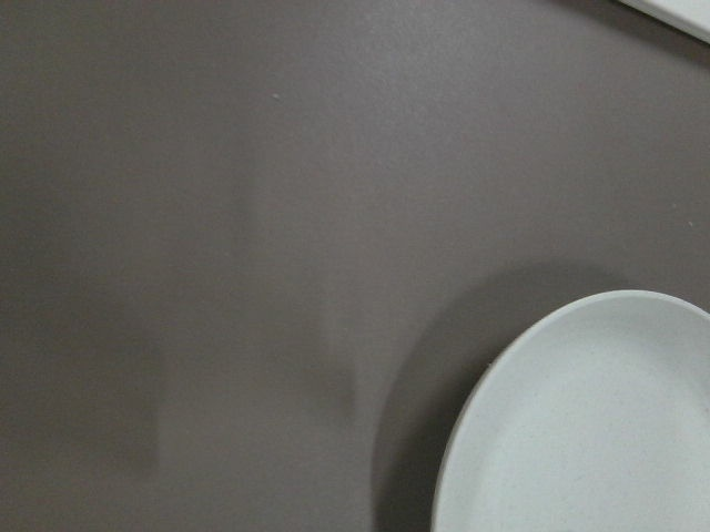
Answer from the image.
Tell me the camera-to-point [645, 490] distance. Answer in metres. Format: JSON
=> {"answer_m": 0.241}
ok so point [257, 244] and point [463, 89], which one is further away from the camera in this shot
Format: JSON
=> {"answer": "point [463, 89]"}
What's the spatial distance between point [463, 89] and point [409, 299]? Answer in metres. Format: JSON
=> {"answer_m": 0.097}
